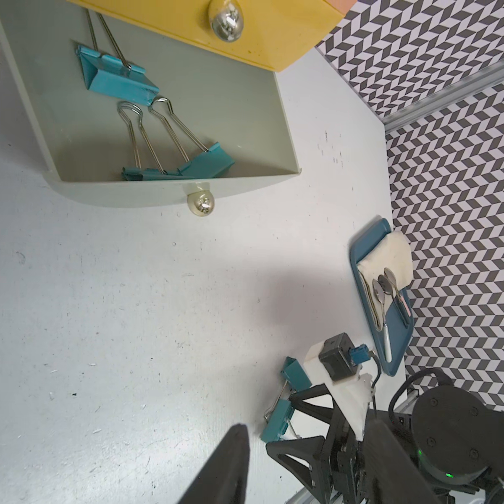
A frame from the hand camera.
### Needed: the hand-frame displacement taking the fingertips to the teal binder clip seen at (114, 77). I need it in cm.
Left 14.7 cm, up 11.6 cm, forward 21.1 cm.

